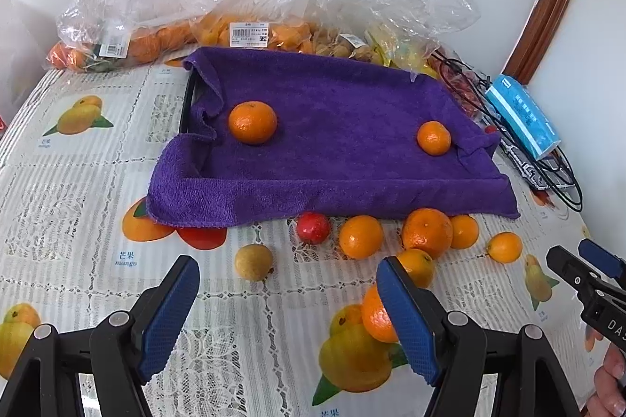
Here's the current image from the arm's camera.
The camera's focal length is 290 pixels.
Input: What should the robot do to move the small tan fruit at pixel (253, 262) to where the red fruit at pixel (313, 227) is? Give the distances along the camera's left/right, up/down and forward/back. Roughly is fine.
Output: 39 mm right, 19 mm up, 23 mm forward
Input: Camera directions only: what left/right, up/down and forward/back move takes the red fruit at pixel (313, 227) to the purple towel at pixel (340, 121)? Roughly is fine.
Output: 39 mm right, 99 mm up, 107 mm forward
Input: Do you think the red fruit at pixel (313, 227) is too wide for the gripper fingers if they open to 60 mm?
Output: no
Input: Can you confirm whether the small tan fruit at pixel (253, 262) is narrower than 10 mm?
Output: no
